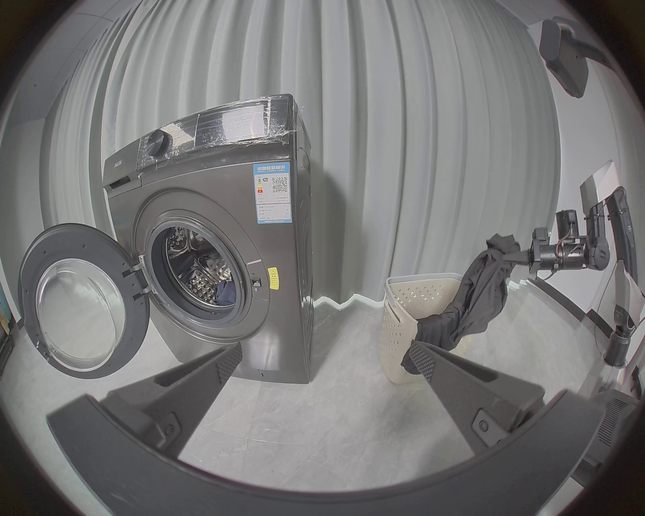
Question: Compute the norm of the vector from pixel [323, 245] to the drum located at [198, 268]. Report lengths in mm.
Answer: approximately 628 millimeters

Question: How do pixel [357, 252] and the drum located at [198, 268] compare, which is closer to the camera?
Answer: the drum located at [198, 268]

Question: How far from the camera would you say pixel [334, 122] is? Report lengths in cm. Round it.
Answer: approximately 66 centimeters

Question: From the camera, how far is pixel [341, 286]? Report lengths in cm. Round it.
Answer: approximately 95 centimeters

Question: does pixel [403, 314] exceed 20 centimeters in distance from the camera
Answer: yes

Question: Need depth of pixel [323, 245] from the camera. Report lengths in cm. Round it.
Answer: approximately 92 centimeters

